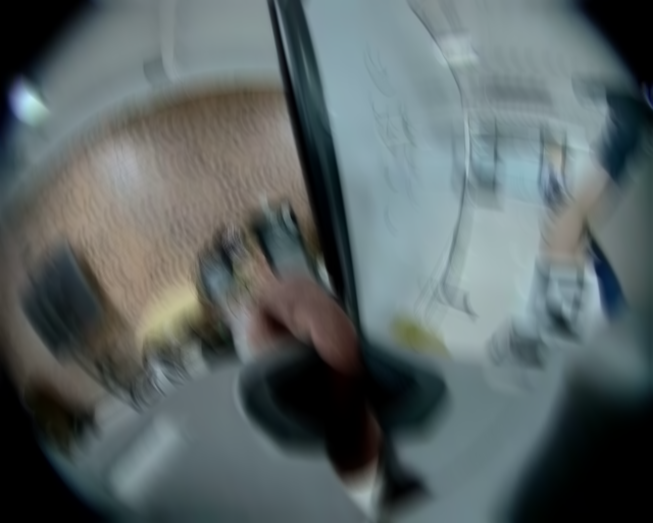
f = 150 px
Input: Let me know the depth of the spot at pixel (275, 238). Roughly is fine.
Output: 122 cm.
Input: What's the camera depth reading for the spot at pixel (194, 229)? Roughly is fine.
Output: 107 cm.
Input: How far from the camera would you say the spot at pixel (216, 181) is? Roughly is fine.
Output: 108 cm.
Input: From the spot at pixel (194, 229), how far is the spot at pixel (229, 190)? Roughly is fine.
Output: 47 cm.
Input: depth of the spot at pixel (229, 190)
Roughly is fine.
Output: 118 cm.
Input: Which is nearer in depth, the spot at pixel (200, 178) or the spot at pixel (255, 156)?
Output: The spot at pixel (200, 178).
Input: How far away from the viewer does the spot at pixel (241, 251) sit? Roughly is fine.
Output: 120 cm.
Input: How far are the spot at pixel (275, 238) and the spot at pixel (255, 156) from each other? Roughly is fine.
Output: 86 cm.
